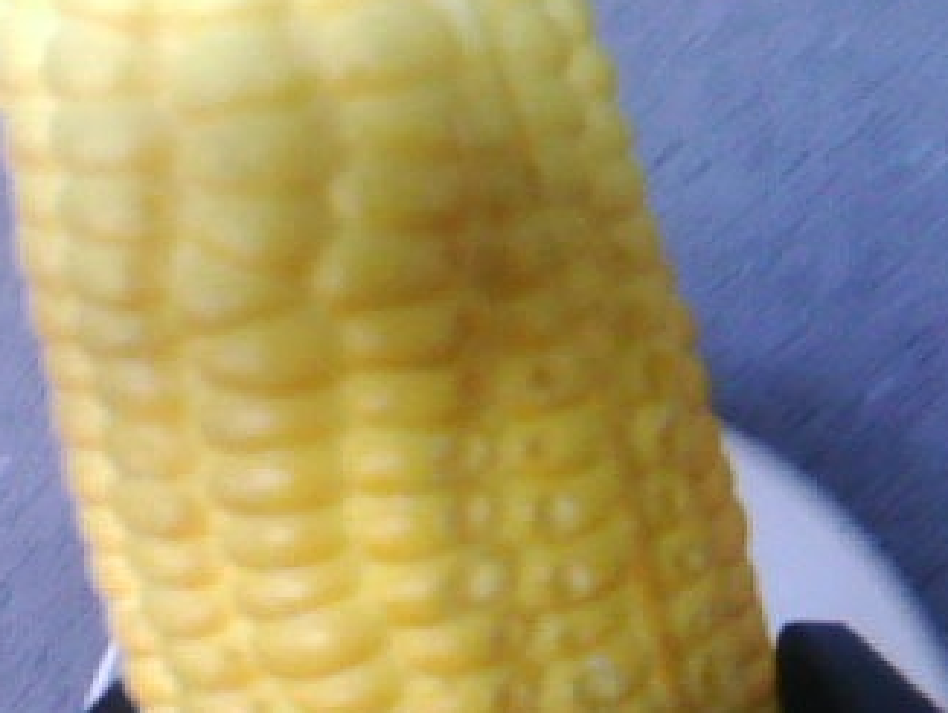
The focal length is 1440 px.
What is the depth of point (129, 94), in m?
0.081
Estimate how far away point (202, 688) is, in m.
0.093
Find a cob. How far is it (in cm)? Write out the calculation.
Pixel: (414, 528)
Edge pixels: (76, 498), (698, 362)
Span in the image = sqrt((698 - 76)^2 + (498 - 362)^2) = 637 px
Physical span ≈ 4.2 cm
Depth = focal length * physical span / span in the image = 1440 * 4.2 / 637 = 9.5 cm
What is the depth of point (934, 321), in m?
0.341
